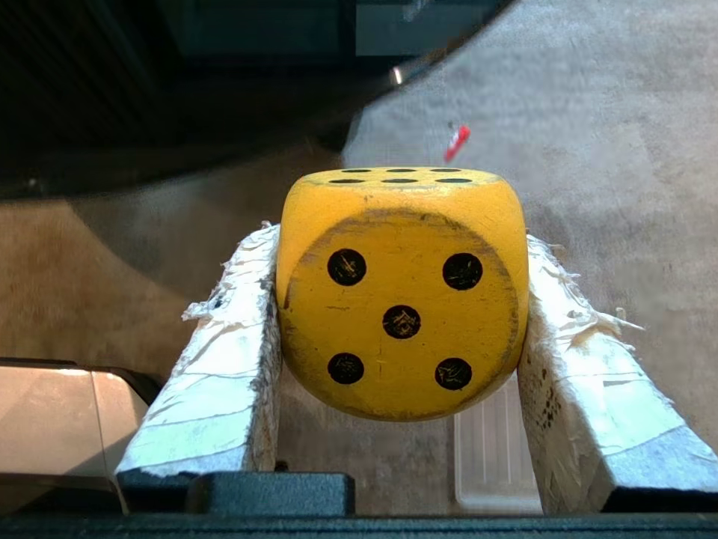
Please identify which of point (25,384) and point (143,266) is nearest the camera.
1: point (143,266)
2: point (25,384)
2
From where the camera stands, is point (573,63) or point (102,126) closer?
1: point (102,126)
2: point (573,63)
1
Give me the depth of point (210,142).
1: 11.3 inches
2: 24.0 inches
1
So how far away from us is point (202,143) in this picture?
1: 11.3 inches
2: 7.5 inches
1
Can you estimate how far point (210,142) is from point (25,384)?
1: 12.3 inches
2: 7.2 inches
1
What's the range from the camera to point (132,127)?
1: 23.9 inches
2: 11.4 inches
2
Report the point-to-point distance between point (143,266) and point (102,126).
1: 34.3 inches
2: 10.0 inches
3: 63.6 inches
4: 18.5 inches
4
